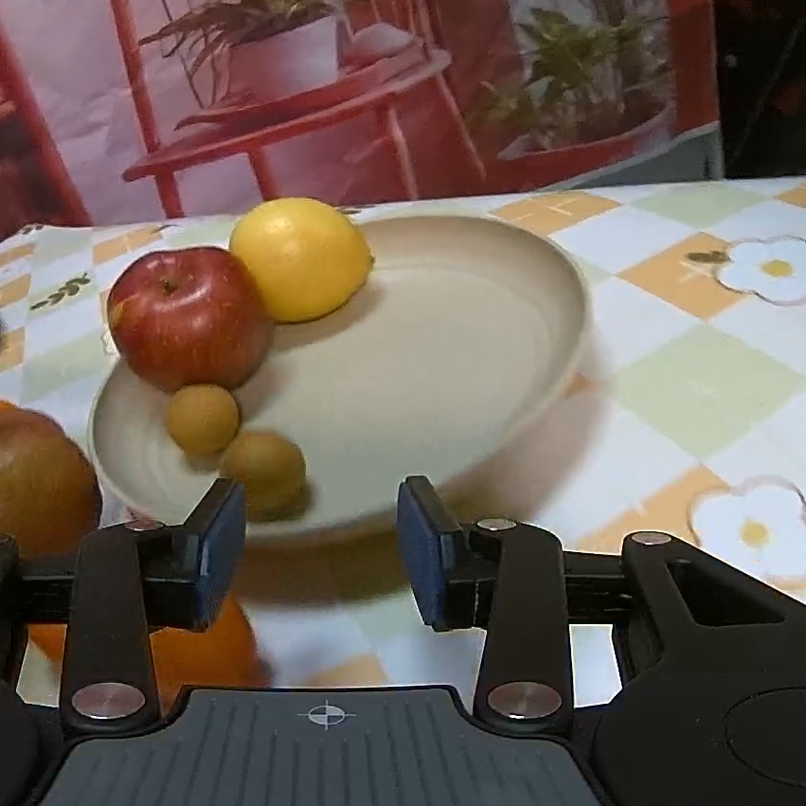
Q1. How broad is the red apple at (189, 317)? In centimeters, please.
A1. 6.3 cm

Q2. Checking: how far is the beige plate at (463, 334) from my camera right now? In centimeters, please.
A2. 28.3 cm

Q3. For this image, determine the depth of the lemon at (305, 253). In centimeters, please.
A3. 30.7 cm

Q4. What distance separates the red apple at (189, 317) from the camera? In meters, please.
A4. 0.267 m

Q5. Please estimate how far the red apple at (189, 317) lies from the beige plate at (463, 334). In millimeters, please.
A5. 109 mm

